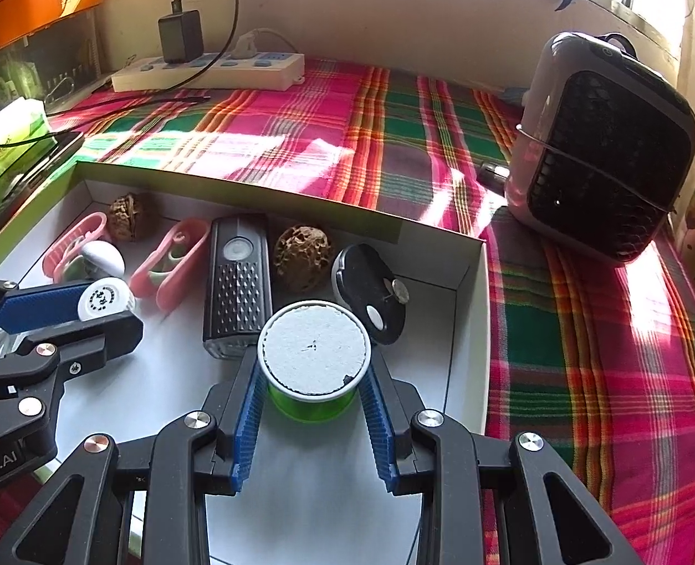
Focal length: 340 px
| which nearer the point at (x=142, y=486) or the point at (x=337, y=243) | the point at (x=142, y=486) |
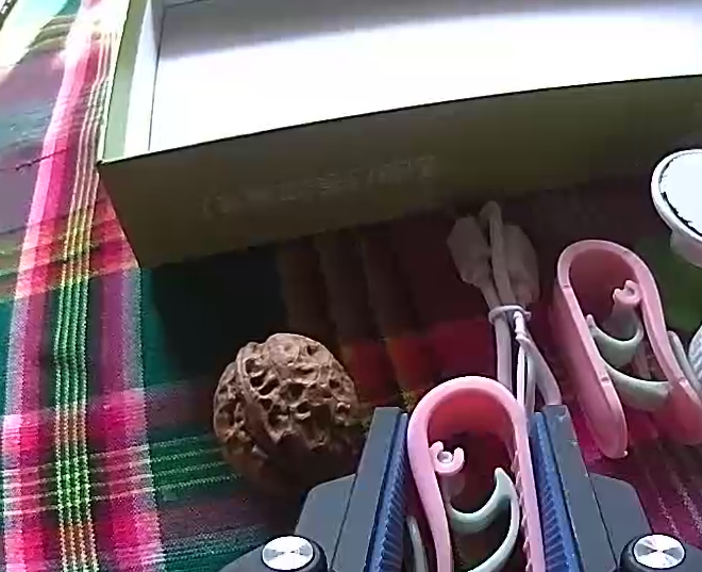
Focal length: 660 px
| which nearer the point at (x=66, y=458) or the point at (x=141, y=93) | the point at (x=66, y=458) |
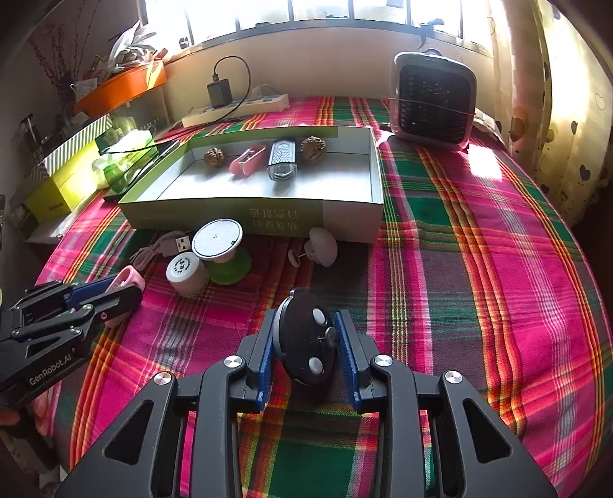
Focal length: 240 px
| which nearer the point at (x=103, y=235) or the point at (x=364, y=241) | the point at (x=364, y=241) |
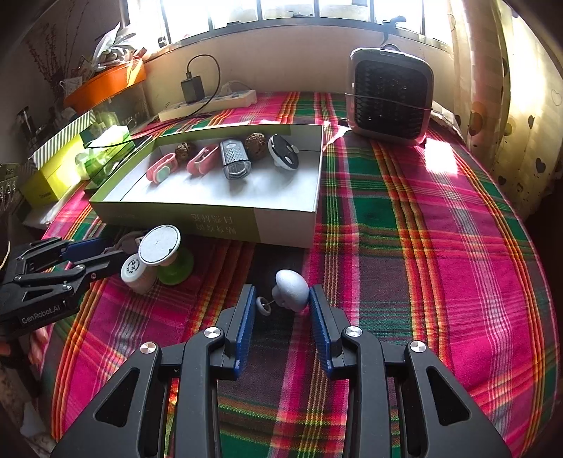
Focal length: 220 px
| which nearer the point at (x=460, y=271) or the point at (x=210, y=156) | the point at (x=460, y=271) |
